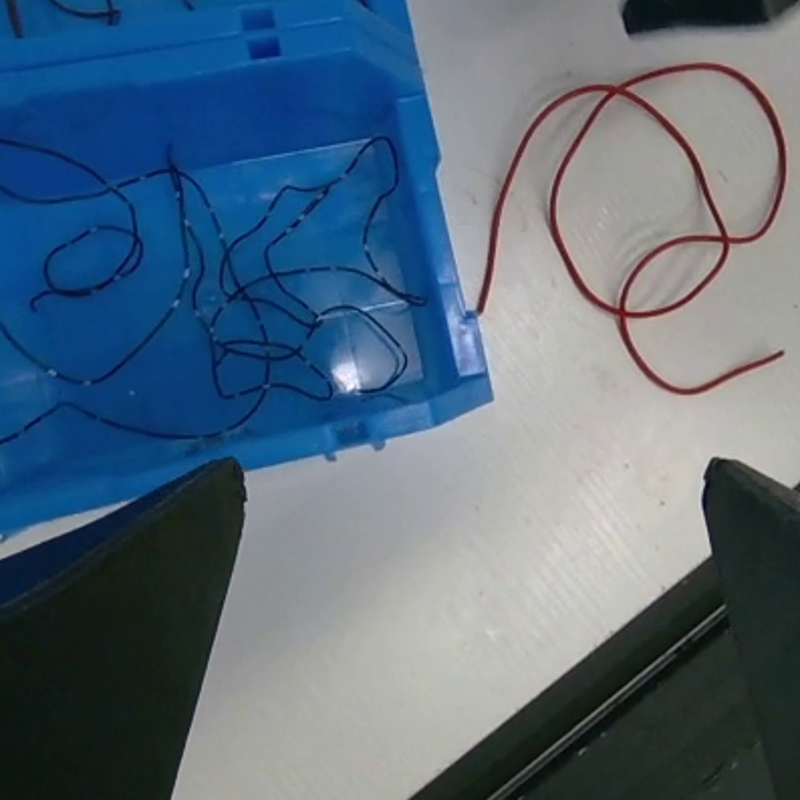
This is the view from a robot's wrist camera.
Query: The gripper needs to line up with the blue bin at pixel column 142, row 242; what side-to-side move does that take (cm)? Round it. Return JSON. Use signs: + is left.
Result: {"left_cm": 16}
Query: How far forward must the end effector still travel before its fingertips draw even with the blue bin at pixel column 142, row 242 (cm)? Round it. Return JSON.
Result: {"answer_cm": 20}
